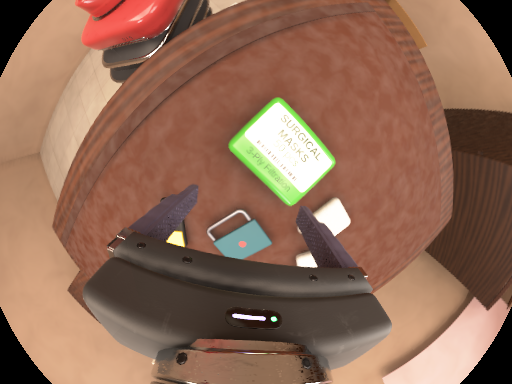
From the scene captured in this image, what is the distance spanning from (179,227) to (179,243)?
4.2 cm

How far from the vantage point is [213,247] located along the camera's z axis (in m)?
0.40

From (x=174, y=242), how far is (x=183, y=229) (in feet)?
0.14

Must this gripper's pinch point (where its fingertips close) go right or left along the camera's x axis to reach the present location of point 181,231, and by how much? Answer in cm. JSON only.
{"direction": "left", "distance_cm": 16.5}

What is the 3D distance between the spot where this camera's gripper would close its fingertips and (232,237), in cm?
19.5

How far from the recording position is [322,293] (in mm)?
61

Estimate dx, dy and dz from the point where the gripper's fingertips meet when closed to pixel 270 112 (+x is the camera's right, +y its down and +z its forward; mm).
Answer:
(35, -156, 69)

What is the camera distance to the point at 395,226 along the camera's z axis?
408 millimetres

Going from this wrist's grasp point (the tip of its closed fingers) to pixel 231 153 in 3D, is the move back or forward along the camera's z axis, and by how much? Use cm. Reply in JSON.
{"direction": "forward", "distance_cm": 12.8}

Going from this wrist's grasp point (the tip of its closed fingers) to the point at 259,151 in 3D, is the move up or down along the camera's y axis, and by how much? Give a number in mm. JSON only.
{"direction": "up", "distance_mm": 88}

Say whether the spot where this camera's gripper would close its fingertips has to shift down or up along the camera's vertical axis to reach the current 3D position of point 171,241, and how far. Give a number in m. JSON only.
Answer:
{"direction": "down", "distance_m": 0.106}

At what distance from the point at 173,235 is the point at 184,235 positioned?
27 mm

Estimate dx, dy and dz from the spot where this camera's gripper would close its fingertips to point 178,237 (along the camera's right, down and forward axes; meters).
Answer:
(-0.175, 0.093, 0.155)

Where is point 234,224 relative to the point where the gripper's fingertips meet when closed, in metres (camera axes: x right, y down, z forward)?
(-0.041, 0.060, 0.176)

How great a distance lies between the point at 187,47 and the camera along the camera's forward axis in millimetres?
291

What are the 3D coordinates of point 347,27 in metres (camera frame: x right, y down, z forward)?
(0.235, -0.422, 0.237)

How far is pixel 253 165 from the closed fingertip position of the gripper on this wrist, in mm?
117

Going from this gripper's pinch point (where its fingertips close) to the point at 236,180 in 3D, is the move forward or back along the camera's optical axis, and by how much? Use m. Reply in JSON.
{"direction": "forward", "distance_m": 0.145}

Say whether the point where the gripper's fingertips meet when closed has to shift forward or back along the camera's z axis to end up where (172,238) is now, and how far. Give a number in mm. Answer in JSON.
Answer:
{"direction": "forward", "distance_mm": 156}

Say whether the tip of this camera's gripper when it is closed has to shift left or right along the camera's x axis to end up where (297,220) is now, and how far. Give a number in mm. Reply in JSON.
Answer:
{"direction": "right", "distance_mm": 61}
